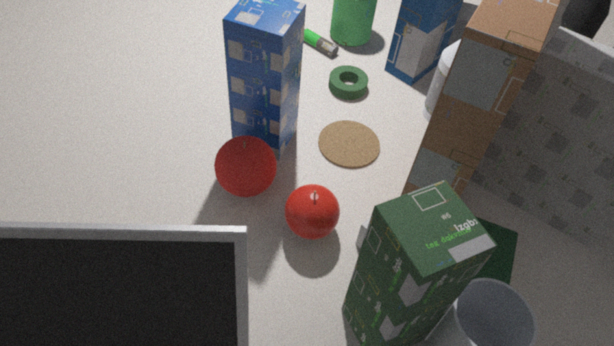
What depth would a depth sensor at the camera report for the box near <264, 68>? [millimeters]
537 millimetres
The point at <345, 242> is less than 1200 millimetres from camera, true? True or false?
True
Give me the depth of the point at <287, 24>. [millimeters]
508 millimetres
Of the point at <404, 32> and the point at <192, 340>, which lies nearer to the camera?
The point at <192, 340>
Let me know whether the point at <284, 125> is farther from the camera than 810 millimetres. True or false?
False
